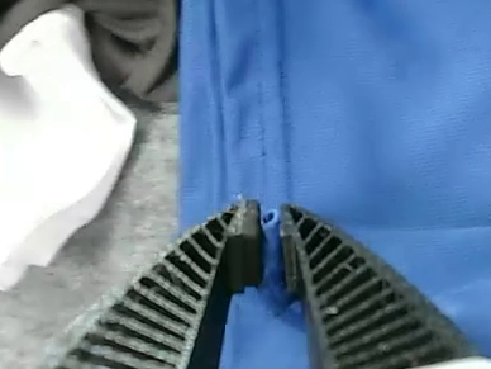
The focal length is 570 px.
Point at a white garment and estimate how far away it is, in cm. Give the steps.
Location: (15, 152)
Opposite edges: (18, 33), (18, 279)
Apparent size = 279 - 33 = 246 px
True size ≈ 7.0 cm
Distance from the camera = focal length · true size / apparent size = 570 · 7.0 / 246 = 16.2 cm
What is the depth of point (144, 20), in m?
0.18
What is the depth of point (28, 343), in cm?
17.9
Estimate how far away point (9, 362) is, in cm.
17.8
